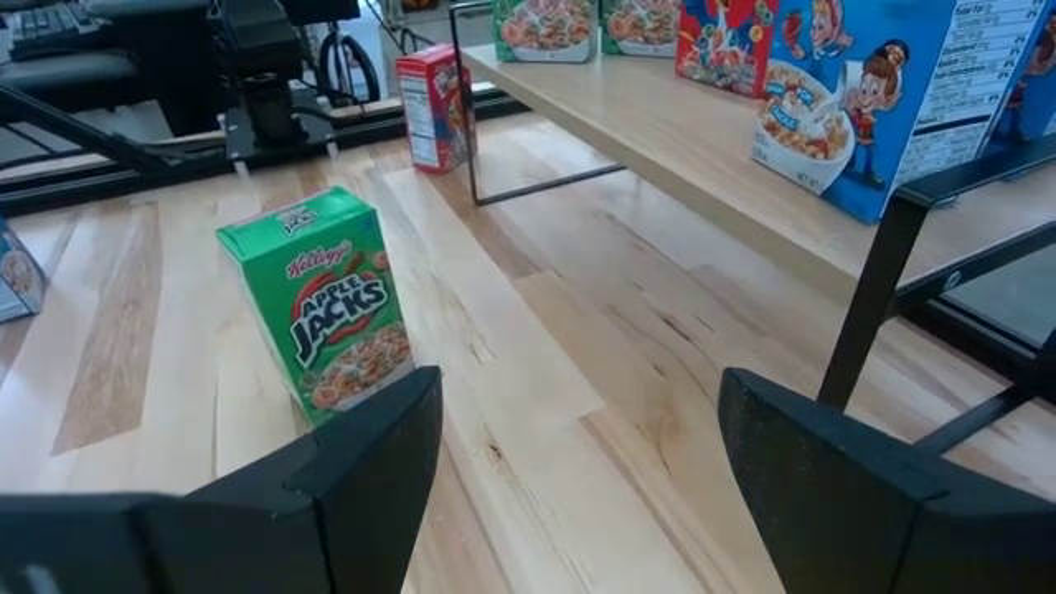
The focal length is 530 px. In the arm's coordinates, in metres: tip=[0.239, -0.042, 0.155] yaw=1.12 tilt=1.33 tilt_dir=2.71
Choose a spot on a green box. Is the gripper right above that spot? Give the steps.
Green box: pixel (322, 297)
Spot straight below the gripper: below the picture
Offset right in the picture ~ -0.131 m
Offset up in the picture ~ 0.156 m
Picture right, in the arm's axes = (cos(yaw), sin(yaw)) = (cos(1.12), sin(1.12)) = (0.436, 0.900)
Picture up, in the arm's axes = (-sin(yaw), cos(yaw)) = (-0.900, 0.436)
Move = offset right * picture right + offset up * picture up = -0.131 * (0.436, 0.900) + 0.156 * (-0.900, 0.436) = (-0.198, -0.050) m
Goal = tip + move = (0.239, -0.042) + (-0.198, -0.050) = (0.041, -0.092) m
Length of the move = sqrt((-0.198)**2 + (-0.050)**2) = 0.204 m
Lined up (within 0.02 m)? 0.204 >= 0.02, so no
